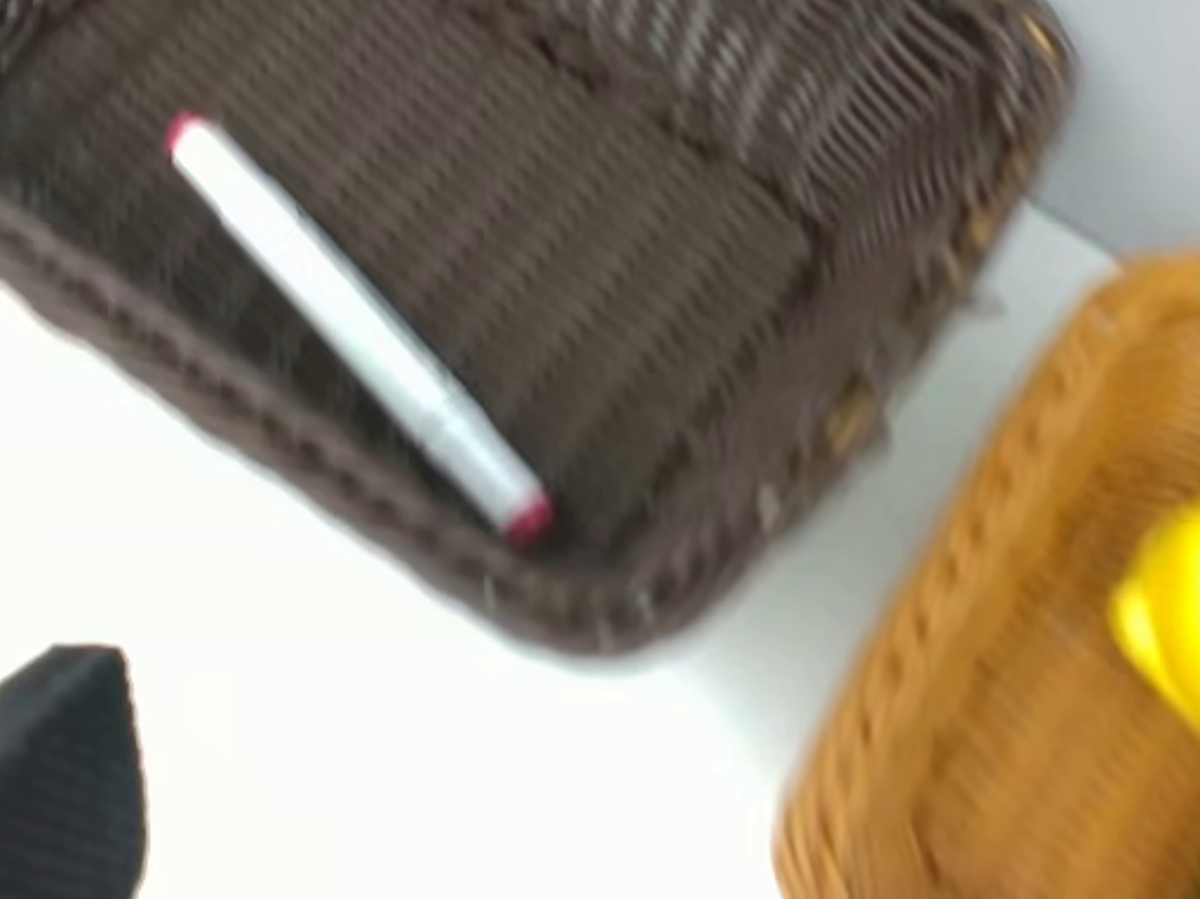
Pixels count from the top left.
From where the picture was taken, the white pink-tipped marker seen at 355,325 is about fifteen inches away.
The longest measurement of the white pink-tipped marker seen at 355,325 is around six inches.
